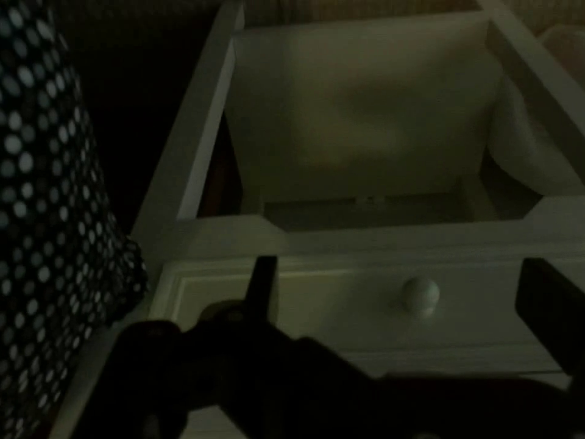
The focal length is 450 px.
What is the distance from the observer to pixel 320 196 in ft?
2.159

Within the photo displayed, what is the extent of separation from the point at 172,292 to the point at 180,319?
1.7 cm

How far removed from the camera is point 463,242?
0.260 meters

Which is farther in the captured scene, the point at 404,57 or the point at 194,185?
the point at 404,57

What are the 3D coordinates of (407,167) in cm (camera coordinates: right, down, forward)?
(16.2, -7.3, 62.2)

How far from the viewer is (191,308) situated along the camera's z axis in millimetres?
250

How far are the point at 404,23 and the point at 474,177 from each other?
0.238 meters

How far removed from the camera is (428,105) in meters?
0.560

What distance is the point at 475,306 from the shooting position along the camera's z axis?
23.0cm

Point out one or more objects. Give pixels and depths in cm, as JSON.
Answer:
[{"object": "top drawer", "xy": [339, 319], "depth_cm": 23.7}, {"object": "round white knob", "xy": [420, 297], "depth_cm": 22.3}]

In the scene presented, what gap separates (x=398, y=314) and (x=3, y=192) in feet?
0.595

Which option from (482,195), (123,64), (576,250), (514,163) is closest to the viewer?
(576,250)

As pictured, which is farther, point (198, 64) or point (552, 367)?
point (198, 64)

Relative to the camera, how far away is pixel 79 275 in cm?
17.7

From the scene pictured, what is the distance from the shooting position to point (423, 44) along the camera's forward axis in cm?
51.3

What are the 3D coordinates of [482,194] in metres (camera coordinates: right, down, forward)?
(0.259, -0.034, 0.598)

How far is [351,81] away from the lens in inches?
21.33

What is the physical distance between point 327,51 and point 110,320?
40.1cm
